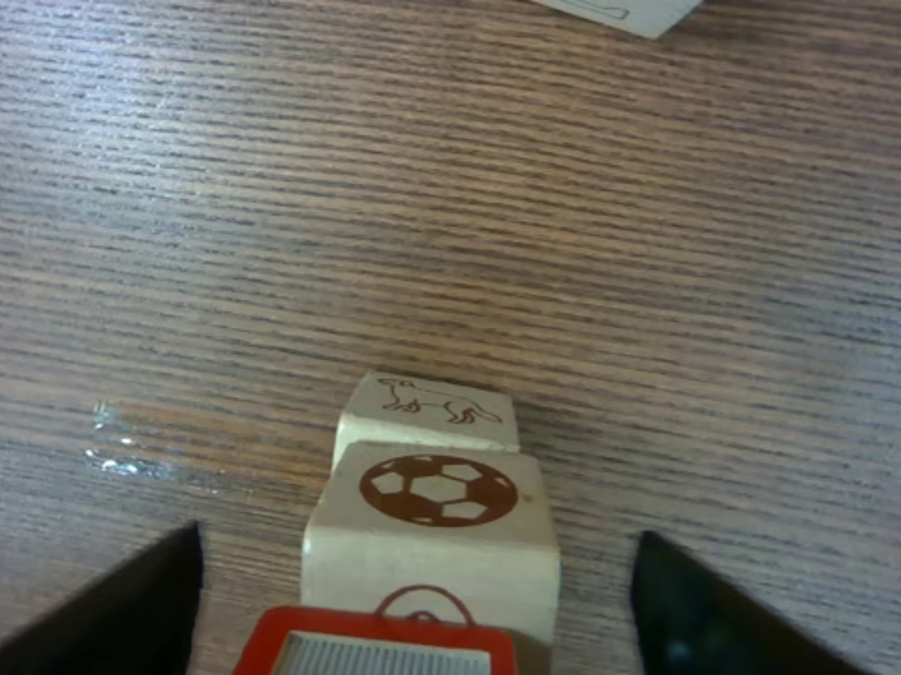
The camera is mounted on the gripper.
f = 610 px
depth reading for the pale wooden cube at (404, 409)	11 cm.
Wrist-cam up/down from the gripper's centerline toward the pale wooden cube at (404, 409)	Up.
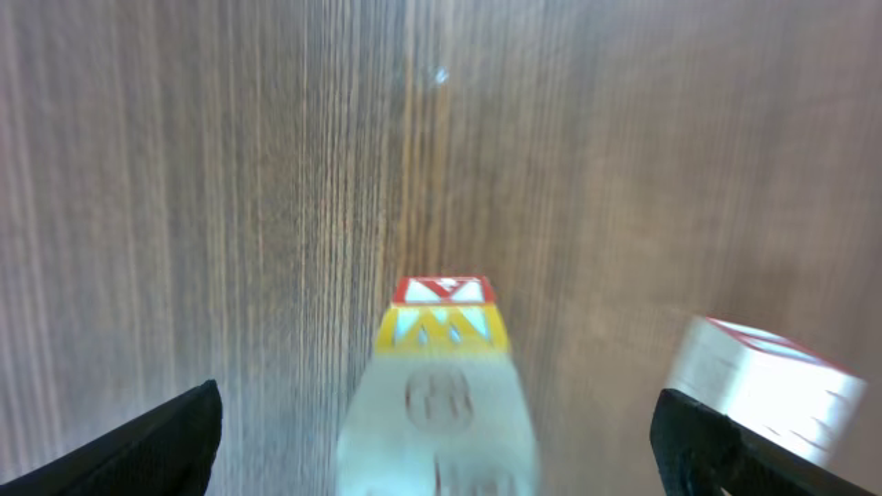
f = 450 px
depth reading for the red drawing at (421, 290)	13 cm.
